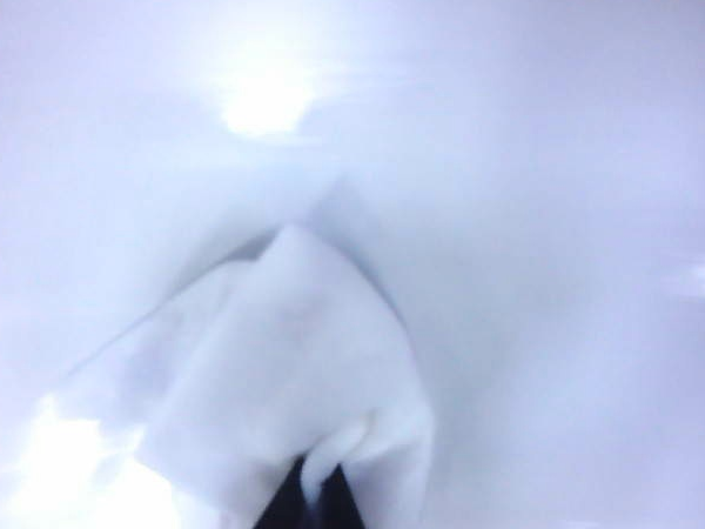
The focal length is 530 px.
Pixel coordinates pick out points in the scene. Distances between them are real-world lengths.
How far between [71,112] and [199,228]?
2.8 centimetres

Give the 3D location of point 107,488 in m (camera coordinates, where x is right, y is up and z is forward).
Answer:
(-0.047, -0.043, 0.105)

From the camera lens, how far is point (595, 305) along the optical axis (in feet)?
0.322

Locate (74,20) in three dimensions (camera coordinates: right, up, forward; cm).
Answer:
(-4.6, 4.0, 9.0)

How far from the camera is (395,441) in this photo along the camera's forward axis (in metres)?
0.104

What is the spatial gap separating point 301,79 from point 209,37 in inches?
0.67

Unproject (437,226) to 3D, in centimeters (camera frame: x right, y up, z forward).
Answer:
(1.5, 0.7, 9.5)

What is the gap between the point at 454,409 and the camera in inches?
4.00

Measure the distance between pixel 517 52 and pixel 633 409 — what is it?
0.070 meters

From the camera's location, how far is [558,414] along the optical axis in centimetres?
10.1

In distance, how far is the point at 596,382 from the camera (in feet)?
0.329

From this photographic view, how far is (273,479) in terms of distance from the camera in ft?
0.337

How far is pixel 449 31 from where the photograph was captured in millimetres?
91

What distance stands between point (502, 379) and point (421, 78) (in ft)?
0.187

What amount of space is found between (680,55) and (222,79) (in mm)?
78

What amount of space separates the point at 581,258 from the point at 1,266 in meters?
0.105

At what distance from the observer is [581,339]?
9.9cm

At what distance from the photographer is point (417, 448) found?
105mm
